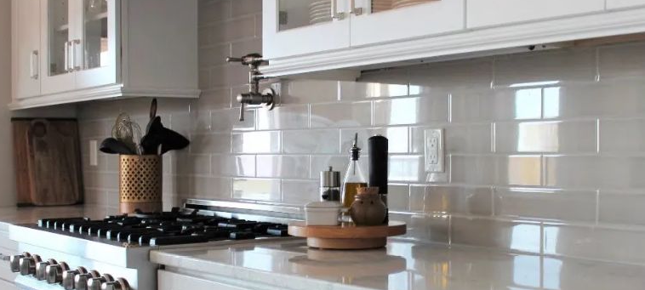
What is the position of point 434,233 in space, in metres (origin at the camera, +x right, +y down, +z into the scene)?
(0.30, 0.24, 2.26)

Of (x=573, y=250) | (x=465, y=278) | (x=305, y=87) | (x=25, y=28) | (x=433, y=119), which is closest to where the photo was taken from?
(x=465, y=278)

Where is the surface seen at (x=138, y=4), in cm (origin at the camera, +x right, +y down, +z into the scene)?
(-68, -52, 312)

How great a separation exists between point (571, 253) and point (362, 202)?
1.72 ft

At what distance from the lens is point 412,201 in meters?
2.33

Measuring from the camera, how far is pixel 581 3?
1.52m

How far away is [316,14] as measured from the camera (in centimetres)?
216

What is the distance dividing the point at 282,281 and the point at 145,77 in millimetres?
1602

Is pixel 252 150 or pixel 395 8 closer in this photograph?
pixel 395 8

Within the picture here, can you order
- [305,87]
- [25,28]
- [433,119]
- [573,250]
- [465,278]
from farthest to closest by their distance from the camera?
[25,28] → [305,87] → [433,119] → [573,250] → [465,278]

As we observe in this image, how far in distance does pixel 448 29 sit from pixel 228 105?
4.68 feet

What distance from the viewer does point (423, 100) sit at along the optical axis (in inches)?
89.9

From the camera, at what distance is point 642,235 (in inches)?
70.5

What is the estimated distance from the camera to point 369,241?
209 cm

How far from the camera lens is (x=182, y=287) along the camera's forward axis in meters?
2.03

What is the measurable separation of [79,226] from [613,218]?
1.59 m

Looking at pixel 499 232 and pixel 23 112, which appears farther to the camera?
pixel 23 112

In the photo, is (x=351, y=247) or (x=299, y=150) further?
(x=299, y=150)

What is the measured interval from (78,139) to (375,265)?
8.75 ft

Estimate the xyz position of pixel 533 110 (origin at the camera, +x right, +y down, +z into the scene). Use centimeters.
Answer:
(51, -8, 201)

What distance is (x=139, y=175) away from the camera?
319 centimetres

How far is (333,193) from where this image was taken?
2250 millimetres

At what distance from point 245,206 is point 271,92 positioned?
42 centimetres
